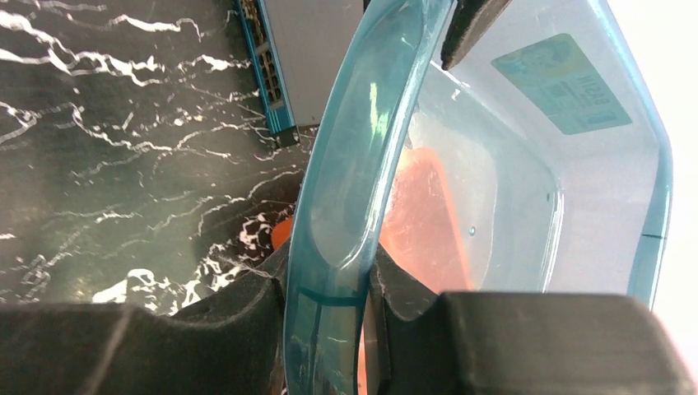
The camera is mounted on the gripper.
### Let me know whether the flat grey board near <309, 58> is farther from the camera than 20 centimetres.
yes

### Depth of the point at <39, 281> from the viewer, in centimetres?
Estimated at 26 centimetres.

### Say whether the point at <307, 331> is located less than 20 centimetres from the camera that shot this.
yes

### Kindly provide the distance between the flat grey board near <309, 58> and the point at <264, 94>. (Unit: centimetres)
Roughly 7 centimetres.

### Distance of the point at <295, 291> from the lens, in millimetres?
The point at <295, 291> sits about 104 millimetres away.

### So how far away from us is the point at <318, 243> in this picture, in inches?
Roughly 4 inches from the viewpoint.

